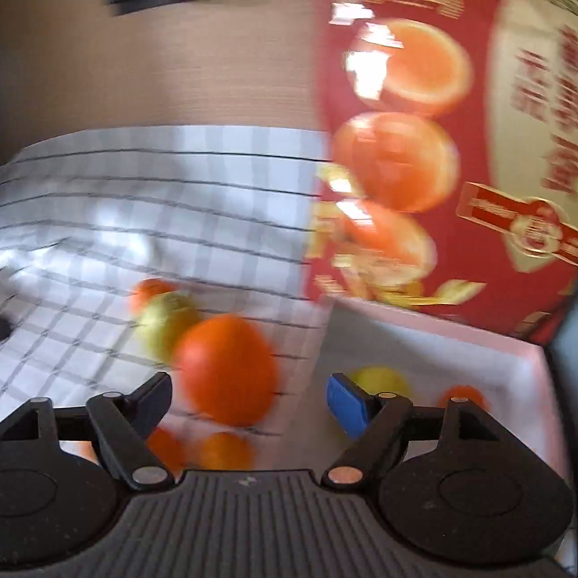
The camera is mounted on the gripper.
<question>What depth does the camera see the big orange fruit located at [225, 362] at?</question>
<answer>7.9 inches</answer>
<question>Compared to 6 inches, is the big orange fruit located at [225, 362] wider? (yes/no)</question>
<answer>no</answer>
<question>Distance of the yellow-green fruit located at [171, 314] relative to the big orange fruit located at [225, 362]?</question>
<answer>2.5 inches</answer>
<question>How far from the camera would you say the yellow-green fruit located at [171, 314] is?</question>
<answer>9.4 inches</answer>
